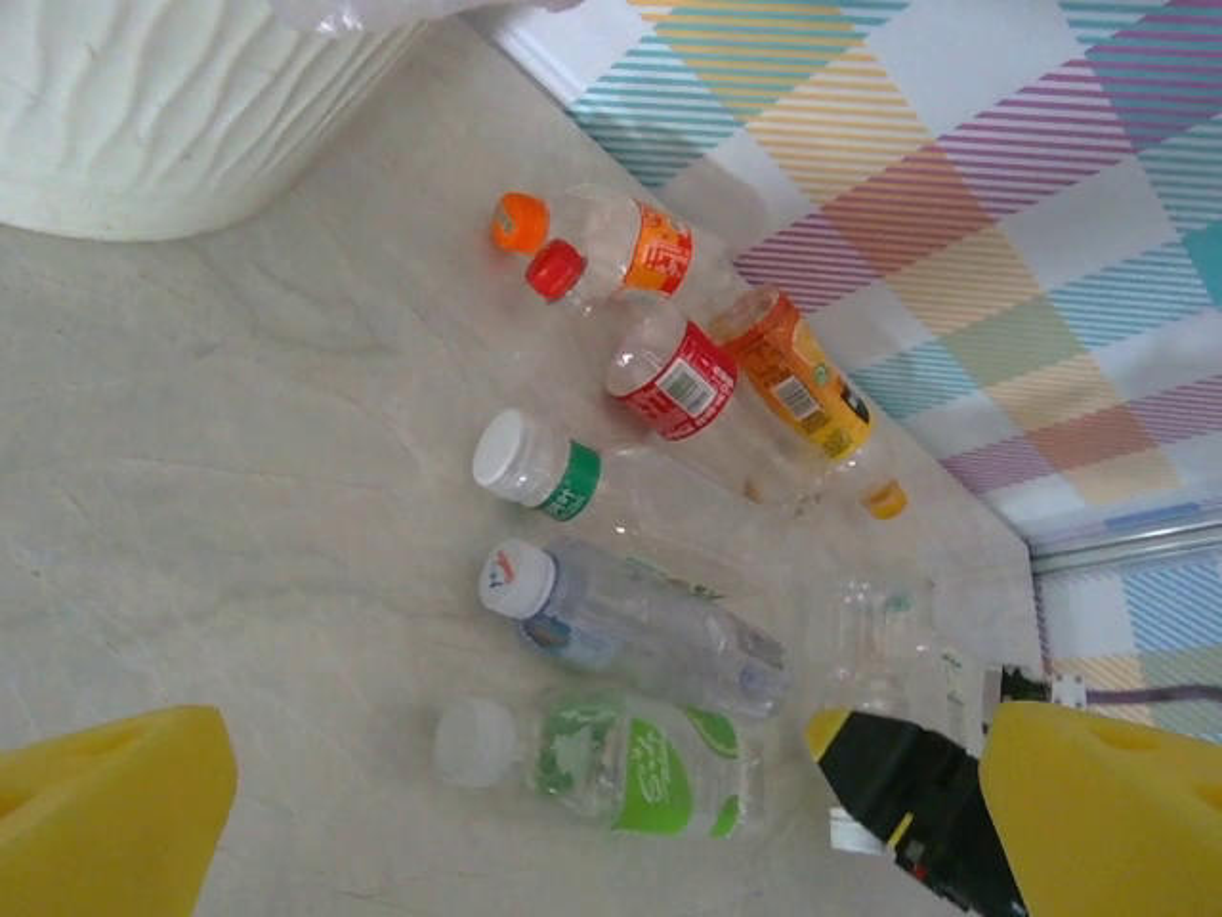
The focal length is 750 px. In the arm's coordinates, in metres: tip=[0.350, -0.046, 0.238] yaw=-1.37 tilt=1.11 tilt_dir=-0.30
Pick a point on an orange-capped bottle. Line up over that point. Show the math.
Orange-capped bottle: pixel (621, 234)
Going straight down, the gripper lands at: (127, 790)
Error right in the image ≈ 0.163 m
Error up in the image ≈ 0.284 m
Image right, in the arm's axes = (cos(yaw), sin(yaw)) = (cos(-1.37), sin(-1.37)) = (0.199, -0.980)
Image up, in the arm's axes = (-sin(yaw), cos(yaw)) = (0.980, 0.199)
Move = error right × image right + error up × image up = 0.163 × (0.199, -0.980) + 0.284 × (0.980, 0.199) = (0.311, -0.103) m
Target = tip + move = (0.350, -0.046) + (0.311, -0.103) = (0.661, -0.149) m
Length of the move = √(0.311² + (-0.103)²) = 0.328 m
Lined up before the move (within 0.02 m)? 0.328 ≥ 0.02, so no
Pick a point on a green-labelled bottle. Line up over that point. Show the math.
Green-labelled bottle: pixel (640, 768)
Going straight down, the gripper lands at: (127, 790)
Error right in the image ≈ 0.170 m
Error up in the image ≈ 0.010 m
Image right, in the arm's axes = (cos(yaw), sin(yaw)) = (cos(-1.37), sin(-1.37)) = (0.199, -0.980)
Image up, in the arm's axes = (-sin(yaw), cos(yaw)) = (0.980, 0.199)
Move = error right × image right + error up × image up = 0.170 × (0.199, -0.980) + 0.010 × (0.980, 0.199) = (0.044, -0.165) m
Target = tip + move = (0.350, -0.046) + (0.044, -0.165) = (0.394, -0.211) m
Length of the move = √(0.044² + (-0.165)²) = 0.171 m
Lined up before the move (within 0.02 m)? 0.171 ≥ 0.02, so no
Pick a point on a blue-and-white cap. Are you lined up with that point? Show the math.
Blue-and-white cap: pixel (516, 577)
Going straight down, the gripper lands at: (127, 790)
Error right in the image ≈ 0.115 m
Error up in the image ≈ 0.083 m
Image right, in the arm's axes = (cos(yaw), sin(yaw)) = (cos(-1.37), sin(-1.37)) = (0.199, -0.980)
Image up, in the arm's axes = (-sin(yaw), cos(yaw)) = (0.980, 0.199)
Move = error right × image right + error up × image up = 0.115 × (0.199, -0.980) + 0.083 × (0.980, 0.199) = (0.104, -0.096) m
Target = tip + move = (0.350, -0.046) + (0.104, -0.096) = (0.454, -0.142) m
Length of the move = √(0.104² + (-0.096)²) = 0.142 m
Lined up (within 0.02 m)? 0.142 ≥ 0.02, so no
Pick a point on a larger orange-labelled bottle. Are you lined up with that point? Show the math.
Larger orange-labelled bottle: pixel (787, 379)
Going straight down, the gripper lands at: (127, 790)
Error right in the image ≈ 0.322 m
Error up in the image ≈ 0.258 m
Image right, in the arm's axes = (cos(yaw), sin(yaw)) = (cos(-1.37), sin(-1.37)) = (0.199, -0.980)
Image up, in the arm's axes = (-sin(yaw), cos(yaw)) = (0.980, 0.199)
Move = error right × image right + error up × image up = 0.322 × (0.199, -0.980) + 0.258 × (0.980, 0.199) = (0.317, -0.264) m
Target = tip + move = (0.350, -0.046) + (0.317, -0.264) = (0.667, -0.310) m
Length of the move = √(0.317² + (-0.264)²) = 0.413 m
Lined up (within 0.02 m)? 0.413 ≥ 0.02, so no
